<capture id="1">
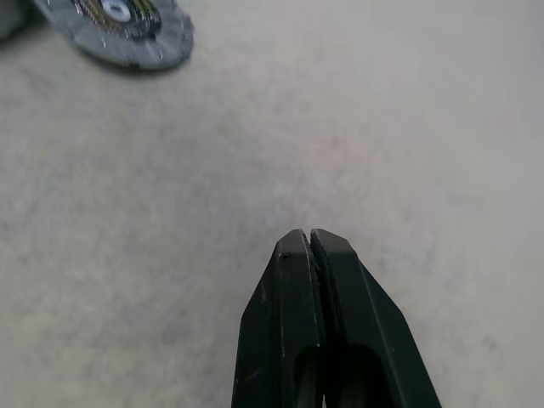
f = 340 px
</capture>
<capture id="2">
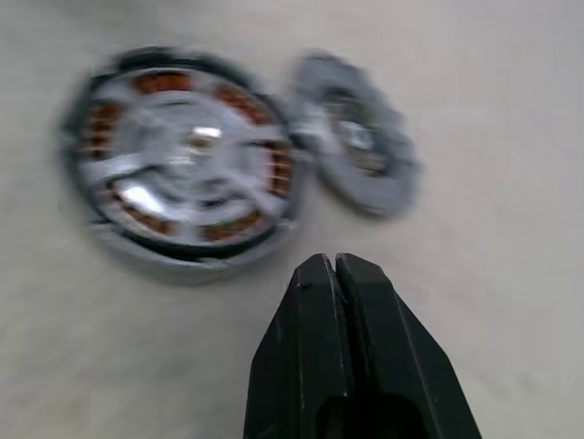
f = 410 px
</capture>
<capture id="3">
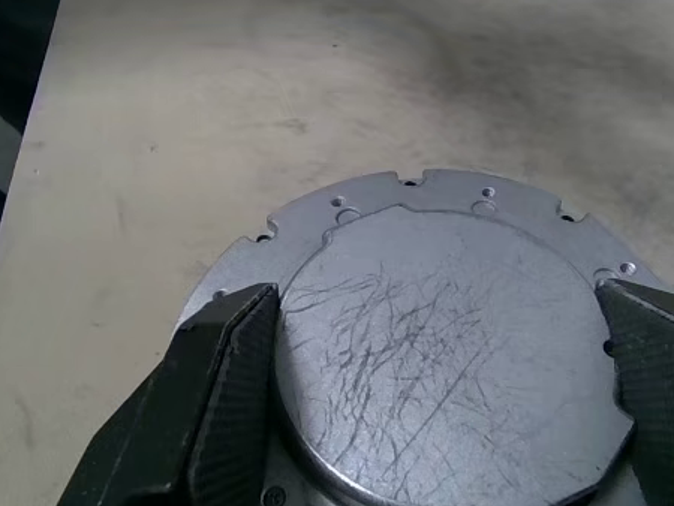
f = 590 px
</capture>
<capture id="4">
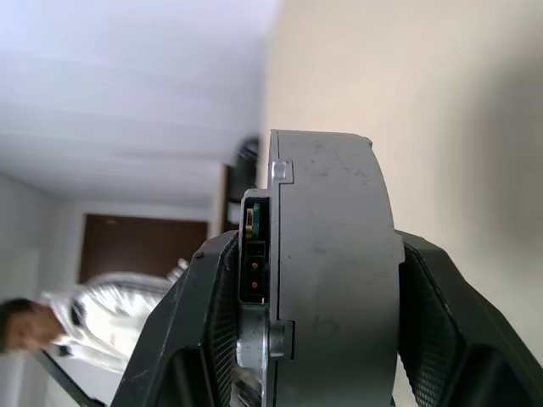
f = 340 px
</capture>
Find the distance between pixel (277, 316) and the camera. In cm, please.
7.0

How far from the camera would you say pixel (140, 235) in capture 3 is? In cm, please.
16.6

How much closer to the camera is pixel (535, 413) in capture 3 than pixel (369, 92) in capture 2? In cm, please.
14.7

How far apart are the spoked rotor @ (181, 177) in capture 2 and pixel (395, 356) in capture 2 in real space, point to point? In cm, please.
10.9

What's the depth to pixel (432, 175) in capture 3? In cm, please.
12.2

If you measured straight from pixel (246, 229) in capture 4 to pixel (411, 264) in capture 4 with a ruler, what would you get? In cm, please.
4.0

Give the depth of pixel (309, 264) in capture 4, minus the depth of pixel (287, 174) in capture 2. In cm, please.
-9.8

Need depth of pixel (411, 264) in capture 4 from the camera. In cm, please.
7.5

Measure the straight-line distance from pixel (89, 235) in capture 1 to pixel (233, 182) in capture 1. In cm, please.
5.5

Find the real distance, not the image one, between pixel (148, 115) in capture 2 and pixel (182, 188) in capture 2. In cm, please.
3.3

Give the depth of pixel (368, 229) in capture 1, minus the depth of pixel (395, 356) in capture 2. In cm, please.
9.4

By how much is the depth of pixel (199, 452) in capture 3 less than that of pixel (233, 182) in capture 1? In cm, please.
7.1

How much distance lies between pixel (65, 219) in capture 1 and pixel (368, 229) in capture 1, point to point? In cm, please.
12.2

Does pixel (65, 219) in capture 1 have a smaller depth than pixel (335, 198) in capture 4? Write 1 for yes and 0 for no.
0

